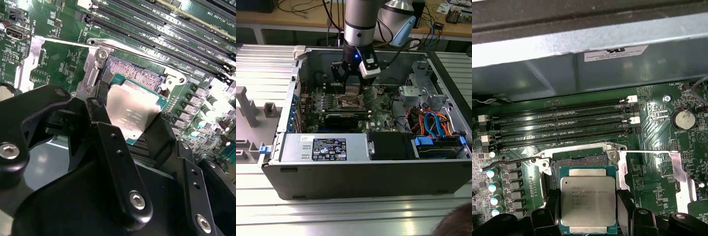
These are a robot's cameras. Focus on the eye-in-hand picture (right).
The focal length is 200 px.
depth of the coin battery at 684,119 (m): 0.20
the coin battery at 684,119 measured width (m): 0.02
